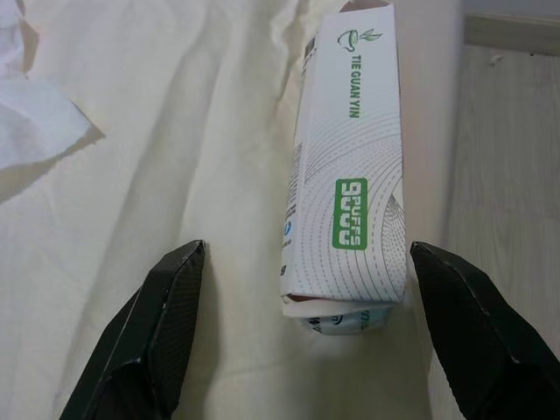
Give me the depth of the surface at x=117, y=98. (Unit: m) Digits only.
0.136
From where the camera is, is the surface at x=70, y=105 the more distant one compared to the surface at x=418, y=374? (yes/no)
yes
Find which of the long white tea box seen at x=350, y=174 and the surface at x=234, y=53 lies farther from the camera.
surface at x=234, y=53
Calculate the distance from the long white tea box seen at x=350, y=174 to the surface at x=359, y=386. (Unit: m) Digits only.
0.060
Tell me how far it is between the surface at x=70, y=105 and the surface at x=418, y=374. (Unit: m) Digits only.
0.146
